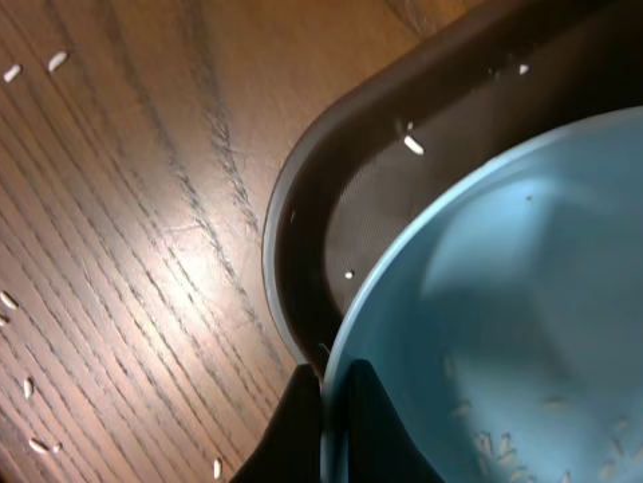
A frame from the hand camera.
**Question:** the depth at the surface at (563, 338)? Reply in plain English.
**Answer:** The depth is 110 mm.

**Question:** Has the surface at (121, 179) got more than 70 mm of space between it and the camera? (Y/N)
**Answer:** Y

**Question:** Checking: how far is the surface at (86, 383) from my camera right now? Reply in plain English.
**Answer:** Close to 140 mm.

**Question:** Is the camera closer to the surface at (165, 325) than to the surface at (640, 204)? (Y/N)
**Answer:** N

